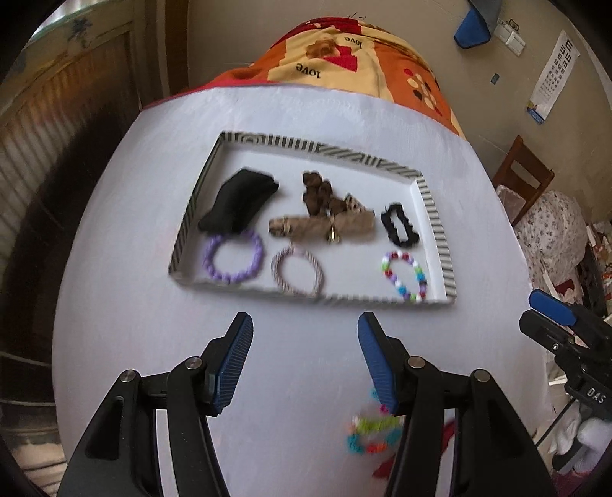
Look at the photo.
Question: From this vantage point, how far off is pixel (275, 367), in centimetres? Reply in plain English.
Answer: The distance from the camera to pixel (275, 367) is 21.0 cm.

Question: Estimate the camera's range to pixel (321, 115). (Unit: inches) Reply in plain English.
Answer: The depth of pixel (321, 115) is 13.9 in.

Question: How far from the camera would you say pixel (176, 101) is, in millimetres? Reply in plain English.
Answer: The depth of pixel (176, 101) is 314 mm.

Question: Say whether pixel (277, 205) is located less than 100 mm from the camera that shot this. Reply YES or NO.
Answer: NO

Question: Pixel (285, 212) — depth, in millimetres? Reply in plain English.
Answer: Pixel (285, 212) is at a depth of 290 mm.

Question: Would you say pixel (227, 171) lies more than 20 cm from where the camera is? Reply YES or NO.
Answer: YES

